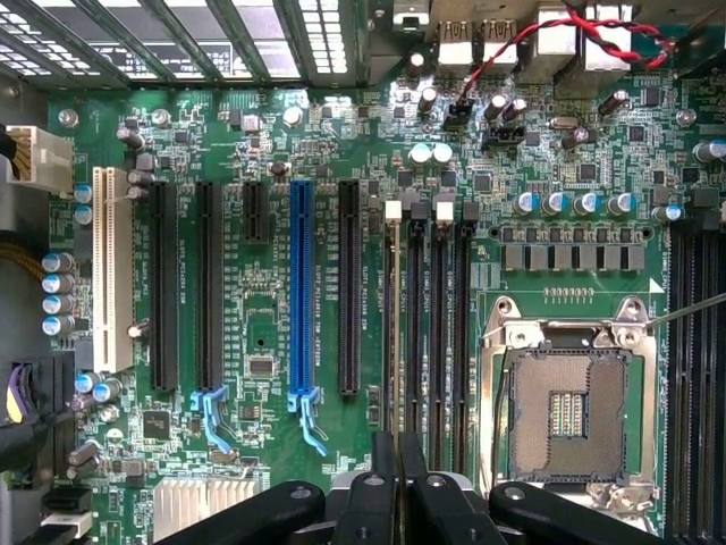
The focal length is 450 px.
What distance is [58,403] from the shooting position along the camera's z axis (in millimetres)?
190

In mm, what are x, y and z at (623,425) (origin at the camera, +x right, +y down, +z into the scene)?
(115, 65, 194)

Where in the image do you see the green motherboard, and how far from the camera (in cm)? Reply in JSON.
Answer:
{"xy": [285, 385], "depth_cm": 19.9}

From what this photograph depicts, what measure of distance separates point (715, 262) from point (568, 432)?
3.80 inches

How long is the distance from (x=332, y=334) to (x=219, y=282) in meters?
0.055

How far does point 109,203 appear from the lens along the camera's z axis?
184mm

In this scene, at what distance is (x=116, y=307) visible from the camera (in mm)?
187

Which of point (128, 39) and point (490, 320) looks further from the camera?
point (490, 320)

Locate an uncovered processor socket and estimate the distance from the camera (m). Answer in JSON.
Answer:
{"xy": [566, 410], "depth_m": 0.195}

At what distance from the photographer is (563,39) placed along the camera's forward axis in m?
0.166

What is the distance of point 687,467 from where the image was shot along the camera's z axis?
0.194 meters

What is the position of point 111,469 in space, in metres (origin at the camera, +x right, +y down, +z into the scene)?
(-0.114, 0.087, 0.201)

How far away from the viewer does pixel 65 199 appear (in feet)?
0.650

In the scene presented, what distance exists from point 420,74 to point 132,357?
178 mm

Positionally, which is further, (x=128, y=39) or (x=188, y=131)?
(x=188, y=131)

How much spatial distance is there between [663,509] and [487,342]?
10.8cm

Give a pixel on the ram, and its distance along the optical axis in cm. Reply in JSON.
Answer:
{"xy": [394, 329], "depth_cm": 19.2}

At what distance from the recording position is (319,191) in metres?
0.197

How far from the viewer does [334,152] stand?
197 millimetres
